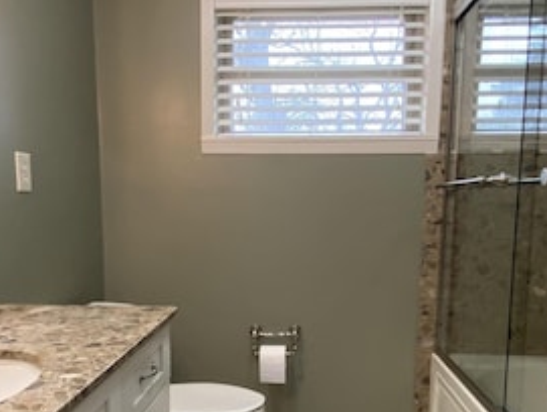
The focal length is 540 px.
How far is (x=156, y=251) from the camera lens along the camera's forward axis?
2.44 meters

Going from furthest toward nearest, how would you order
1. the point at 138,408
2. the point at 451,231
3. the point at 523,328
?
the point at 451,231 → the point at 523,328 → the point at 138,408

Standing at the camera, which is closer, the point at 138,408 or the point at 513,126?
the point at 138,408

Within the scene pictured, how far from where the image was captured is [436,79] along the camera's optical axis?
7.81 feet

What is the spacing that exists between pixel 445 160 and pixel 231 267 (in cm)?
104

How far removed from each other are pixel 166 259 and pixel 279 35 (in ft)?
3.61

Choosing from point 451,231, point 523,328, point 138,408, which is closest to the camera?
point 138,408

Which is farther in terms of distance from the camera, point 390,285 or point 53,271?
point 390,285

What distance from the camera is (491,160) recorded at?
2.12 metres

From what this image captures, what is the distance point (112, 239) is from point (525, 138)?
175 cm

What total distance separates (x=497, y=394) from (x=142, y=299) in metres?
1.54

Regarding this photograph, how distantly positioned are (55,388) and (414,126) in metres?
1.95

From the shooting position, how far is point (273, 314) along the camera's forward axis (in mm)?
2413

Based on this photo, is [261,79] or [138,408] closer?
[138,408]

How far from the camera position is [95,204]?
240 centimetres

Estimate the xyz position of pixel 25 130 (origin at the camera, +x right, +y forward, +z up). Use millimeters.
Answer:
(-824, 1829, 237)

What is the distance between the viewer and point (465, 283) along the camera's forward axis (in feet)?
7.38

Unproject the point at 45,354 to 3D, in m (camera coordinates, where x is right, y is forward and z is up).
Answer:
(-0.45, 1.03, -0.30)

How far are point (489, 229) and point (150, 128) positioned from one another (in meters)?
1.49

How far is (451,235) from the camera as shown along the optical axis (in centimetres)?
236

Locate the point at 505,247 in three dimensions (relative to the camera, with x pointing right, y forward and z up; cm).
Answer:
(88, 205, -17)

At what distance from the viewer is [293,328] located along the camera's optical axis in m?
2.40

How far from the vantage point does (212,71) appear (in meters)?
2.43
